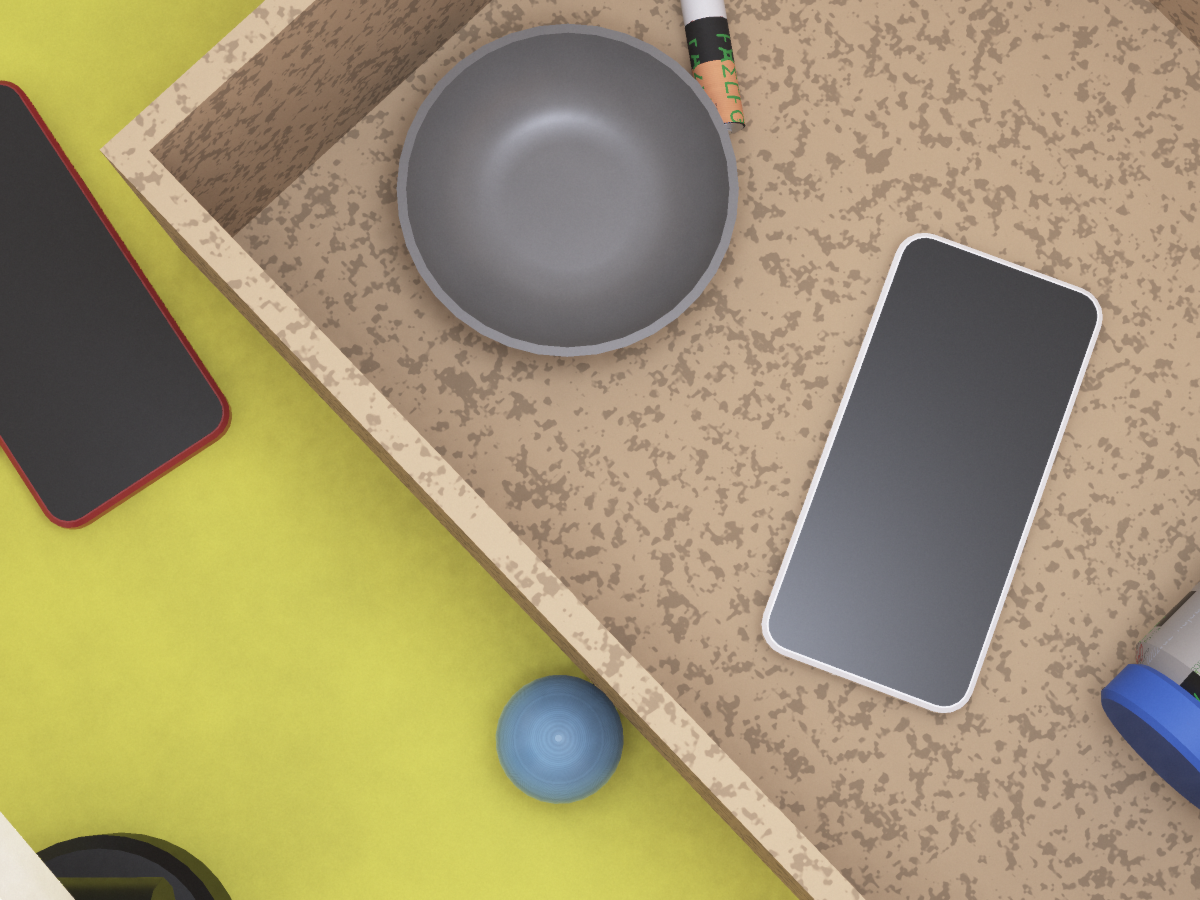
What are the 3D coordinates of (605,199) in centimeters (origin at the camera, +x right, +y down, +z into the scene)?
(0.2, -8.2, 73.4)

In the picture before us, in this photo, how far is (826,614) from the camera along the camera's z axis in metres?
0.711

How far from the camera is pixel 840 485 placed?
71.6 centimetres

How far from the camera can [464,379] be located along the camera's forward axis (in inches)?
28.73

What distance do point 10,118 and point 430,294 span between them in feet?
0.492

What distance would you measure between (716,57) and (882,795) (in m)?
0.244

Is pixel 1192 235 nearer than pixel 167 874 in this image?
No

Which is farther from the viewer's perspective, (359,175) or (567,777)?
(359,175)

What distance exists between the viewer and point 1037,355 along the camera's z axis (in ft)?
2.370

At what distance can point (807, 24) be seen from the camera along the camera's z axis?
2.450 ft

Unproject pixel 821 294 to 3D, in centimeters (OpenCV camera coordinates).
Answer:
(7.2, -5.1, 73.4)

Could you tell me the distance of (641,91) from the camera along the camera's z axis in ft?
2.393

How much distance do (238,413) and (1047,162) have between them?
27.8 centimetres

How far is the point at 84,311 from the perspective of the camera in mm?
728

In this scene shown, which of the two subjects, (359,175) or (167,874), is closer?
(167,874)

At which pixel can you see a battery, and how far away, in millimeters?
(713, 58), 730 millimeters

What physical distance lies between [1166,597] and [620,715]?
17.9 centimetres

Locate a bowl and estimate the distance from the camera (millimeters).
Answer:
[567,190], 735 millimeters

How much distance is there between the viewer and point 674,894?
0.709m
